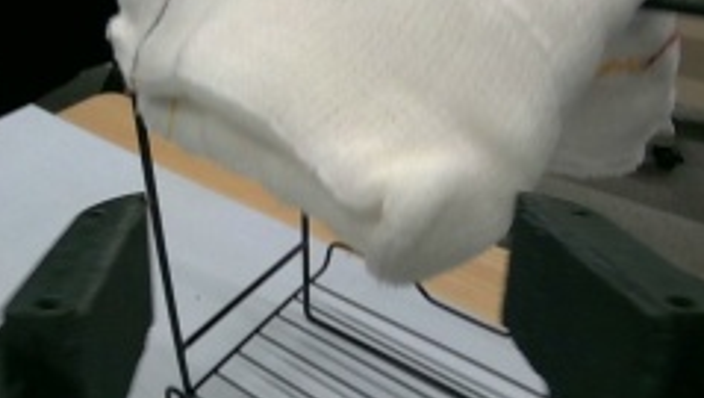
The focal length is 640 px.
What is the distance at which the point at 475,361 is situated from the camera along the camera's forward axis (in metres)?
0.40

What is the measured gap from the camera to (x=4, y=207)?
501 millimetres

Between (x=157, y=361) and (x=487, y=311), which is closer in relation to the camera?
(x=157, y=361)

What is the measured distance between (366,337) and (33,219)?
0.29 meters

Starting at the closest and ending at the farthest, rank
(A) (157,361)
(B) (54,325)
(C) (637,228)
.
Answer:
(B) (54,325) → (A) (157,361) → (C) (637,228)

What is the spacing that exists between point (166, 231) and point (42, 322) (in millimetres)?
439

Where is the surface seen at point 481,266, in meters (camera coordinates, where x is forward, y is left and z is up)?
(0.494, -0.095, -0.050)

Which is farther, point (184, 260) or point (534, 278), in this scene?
point (184, 260)

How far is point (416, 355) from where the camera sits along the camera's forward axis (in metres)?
0.40

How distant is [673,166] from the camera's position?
5.592ft

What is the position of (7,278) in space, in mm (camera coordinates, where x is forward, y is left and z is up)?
(435, 248, -58)

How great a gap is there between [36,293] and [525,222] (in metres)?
0.07

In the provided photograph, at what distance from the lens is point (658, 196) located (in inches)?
63.99

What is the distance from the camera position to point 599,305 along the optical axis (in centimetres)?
8.1

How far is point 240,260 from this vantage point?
18.21 inches

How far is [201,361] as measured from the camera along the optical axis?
38.6cm

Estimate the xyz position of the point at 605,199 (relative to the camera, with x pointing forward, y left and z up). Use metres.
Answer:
(1.606, -0.595, 0.001)

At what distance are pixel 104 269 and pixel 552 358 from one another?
6.1 centimetres

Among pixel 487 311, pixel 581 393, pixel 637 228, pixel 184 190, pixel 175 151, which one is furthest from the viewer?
pixel 637 228

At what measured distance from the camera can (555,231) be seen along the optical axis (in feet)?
0.30

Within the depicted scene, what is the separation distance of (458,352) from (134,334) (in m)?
0.34

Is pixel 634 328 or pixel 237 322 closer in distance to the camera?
pixel 634 328
